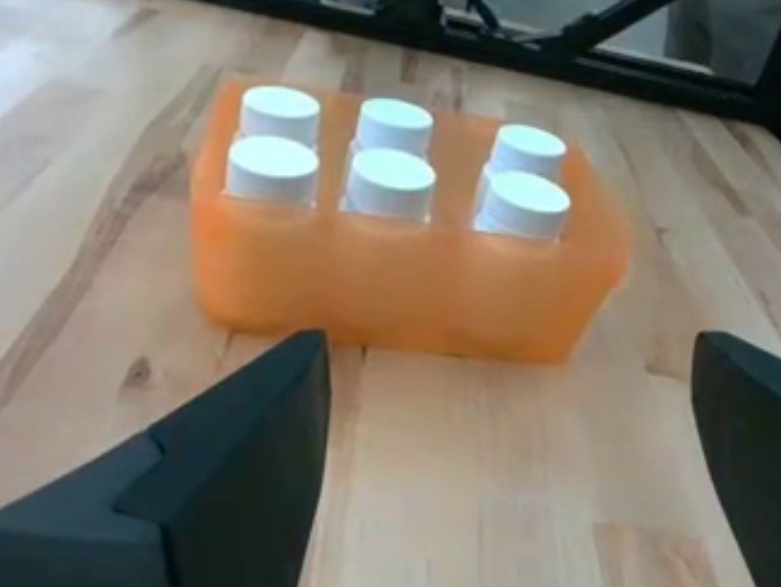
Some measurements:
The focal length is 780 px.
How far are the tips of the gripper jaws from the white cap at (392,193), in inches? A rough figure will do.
7 inches.
